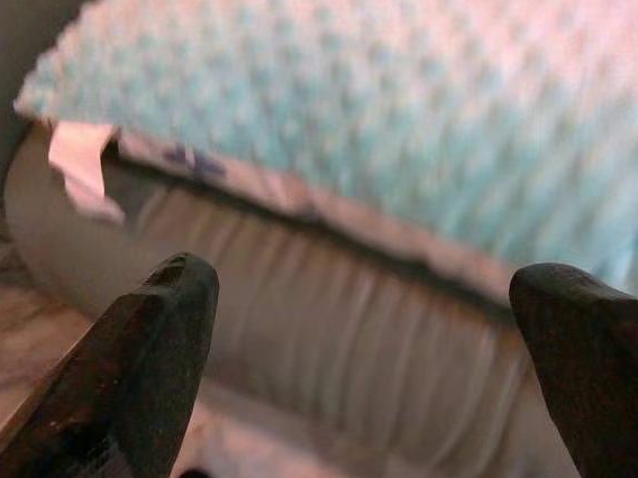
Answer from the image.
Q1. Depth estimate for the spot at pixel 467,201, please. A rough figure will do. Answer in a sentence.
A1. Measured from the camera, the spot at pixel 467,201 is 21 centimetres away.

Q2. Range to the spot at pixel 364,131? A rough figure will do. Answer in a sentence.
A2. From where the picture was taken, the spot at pixel 364,131 is about 21 centimetres away.

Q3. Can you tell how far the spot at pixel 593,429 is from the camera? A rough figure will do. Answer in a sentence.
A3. Along the camera's viewing axis, the spot at pixel 593,429 is 7 centimetres out.

